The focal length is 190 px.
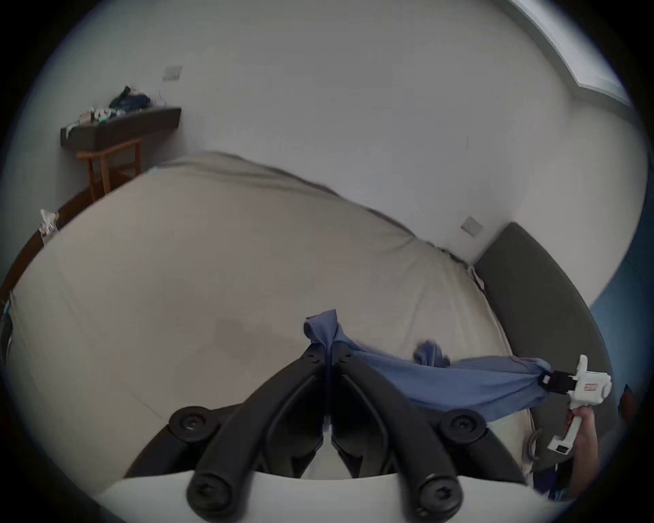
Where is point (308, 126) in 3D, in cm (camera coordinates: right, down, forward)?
(-9.5, -68.9, 82.4)

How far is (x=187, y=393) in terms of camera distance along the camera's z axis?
19.9cm

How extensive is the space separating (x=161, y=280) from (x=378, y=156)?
40.38 inches

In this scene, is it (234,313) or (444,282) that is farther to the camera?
(444,282)

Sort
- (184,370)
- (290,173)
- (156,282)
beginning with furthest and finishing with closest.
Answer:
(290,173)
(156,282)
(184,370)

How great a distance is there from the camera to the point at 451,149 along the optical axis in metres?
0.784

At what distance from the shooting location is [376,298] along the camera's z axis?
0.539 metres

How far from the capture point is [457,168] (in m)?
0.838

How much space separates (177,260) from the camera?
0.351m

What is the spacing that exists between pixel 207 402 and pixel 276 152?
1.089m

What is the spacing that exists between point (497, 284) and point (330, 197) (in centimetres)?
117.7

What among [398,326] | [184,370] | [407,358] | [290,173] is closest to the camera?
[184,370]

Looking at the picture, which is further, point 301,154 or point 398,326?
point 301,154

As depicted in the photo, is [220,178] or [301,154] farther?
[301,154]

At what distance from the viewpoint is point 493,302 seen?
0.910 metres

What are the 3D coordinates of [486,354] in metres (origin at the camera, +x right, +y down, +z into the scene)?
(0.655, 0.379, 0.555)

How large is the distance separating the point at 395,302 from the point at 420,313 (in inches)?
4.16

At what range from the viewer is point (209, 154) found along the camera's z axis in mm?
815

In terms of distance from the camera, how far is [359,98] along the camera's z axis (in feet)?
2.314

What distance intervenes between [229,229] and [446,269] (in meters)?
1.047

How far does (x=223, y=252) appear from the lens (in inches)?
16.87

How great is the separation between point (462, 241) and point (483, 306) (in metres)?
0.483

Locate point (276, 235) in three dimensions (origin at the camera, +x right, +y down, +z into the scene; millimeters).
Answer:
(-150, -79, 557)
